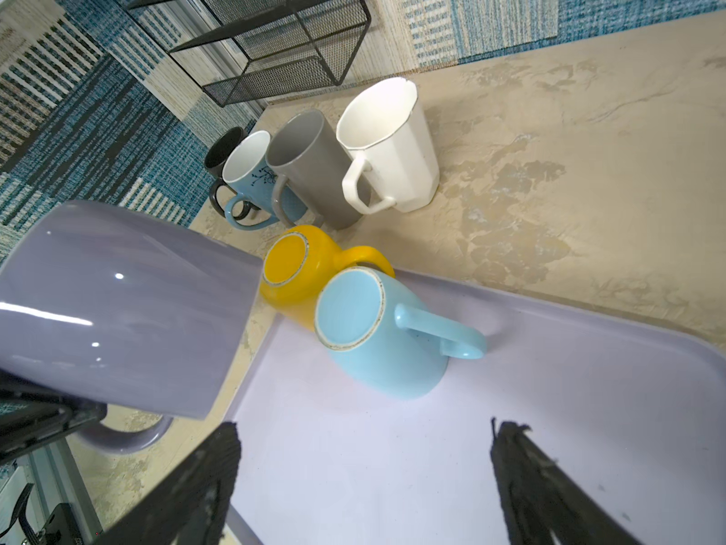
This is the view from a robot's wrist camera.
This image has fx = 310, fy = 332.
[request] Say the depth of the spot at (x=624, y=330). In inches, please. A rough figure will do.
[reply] Maybe 8 inches.
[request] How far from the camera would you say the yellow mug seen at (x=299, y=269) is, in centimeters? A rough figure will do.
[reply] 26 centimeters, roughly.
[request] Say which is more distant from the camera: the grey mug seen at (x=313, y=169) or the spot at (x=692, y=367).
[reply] I'd go with the grey mug seen at (x=313, y=169).
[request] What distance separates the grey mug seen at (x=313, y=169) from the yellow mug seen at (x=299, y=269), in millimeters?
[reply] I'd say 122 millimeters.
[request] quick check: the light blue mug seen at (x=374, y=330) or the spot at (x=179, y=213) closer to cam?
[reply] The light blue mug seen at (x=374, y=330) is closest.
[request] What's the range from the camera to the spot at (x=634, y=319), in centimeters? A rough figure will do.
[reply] Looks like 22 centimeters.
